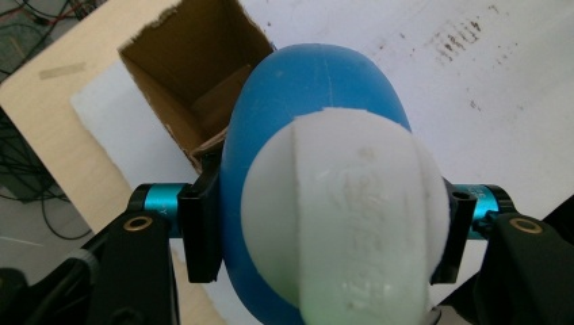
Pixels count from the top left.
I'd like the distance from the camera to pixel (414, 65). Tell me briefly.

Along the camera's viewing axis, pixel (414, 65) is 14.7 inches out.

If you stretched a string from pixel (49, 18) straight to the white cap @ (345, 224), how long would it be? Tell me briefly.

Measured point to point, pixel (49, 18) and the white cap @ (345, 224) are 60.1 inches apart.

Does pixel (527, 270) appear closer to the camera than pixel (167, 46) in this picture?

Yes

Pixel (527, 270) to pixel (553, 178), how far? Tell me briefly.

The 3D distance between pixel (527, 270) and pixel (553, 178) comes to 16.3 inches.

What's the range from the camera to pixel (553, 178)? Tell me briefly.

The camera is separated from pixel (553, 178) by 14.2 inches.

Work out how far the white cap @ (345, 224) is from the camera's viewpoint. Tell me briefly.

From the lens, the white cap @ (345, 224) is about 2.1 inches away.

